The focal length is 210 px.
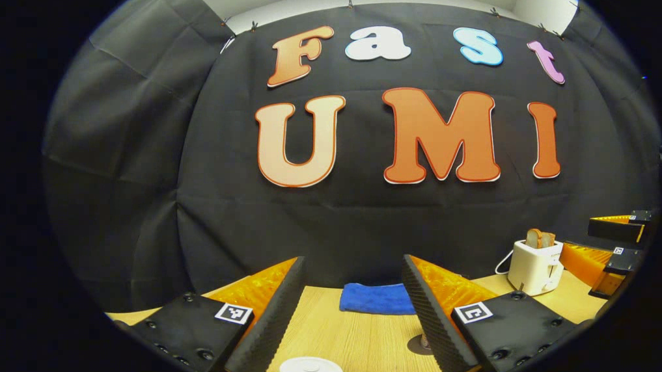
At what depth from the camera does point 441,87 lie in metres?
0.526

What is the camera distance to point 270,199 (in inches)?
25.94

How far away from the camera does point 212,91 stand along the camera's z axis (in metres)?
0.696

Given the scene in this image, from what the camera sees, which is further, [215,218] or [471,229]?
[215,218]

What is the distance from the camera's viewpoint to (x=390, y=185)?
57.9cm

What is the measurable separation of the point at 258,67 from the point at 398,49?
0.560 m

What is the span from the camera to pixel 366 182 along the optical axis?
1.956 ft

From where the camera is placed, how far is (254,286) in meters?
0.109

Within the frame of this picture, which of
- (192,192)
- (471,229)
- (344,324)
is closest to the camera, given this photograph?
(344,324)

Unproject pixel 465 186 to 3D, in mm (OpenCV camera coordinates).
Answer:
(392, 8, 518)

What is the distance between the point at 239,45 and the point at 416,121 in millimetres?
899

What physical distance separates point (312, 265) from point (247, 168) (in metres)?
0.430

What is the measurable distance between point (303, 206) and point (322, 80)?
0.483 m

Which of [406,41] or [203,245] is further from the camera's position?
[203,245]

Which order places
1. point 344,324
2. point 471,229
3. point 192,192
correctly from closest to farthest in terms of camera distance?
point 344,324 < point 471,229 < point 192,192

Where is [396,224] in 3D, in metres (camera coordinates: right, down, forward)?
(0.190, 0.129, 0.579)

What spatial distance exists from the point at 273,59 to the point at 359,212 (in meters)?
0.754

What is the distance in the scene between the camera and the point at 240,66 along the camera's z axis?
70.1 centimetres

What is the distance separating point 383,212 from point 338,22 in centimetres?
88.1

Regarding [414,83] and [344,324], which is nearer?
[344,324]

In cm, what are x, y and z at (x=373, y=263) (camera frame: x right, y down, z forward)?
(12.9, 28.0, 60.3)

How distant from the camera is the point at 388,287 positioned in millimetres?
558

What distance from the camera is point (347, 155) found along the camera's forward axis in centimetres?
60.6
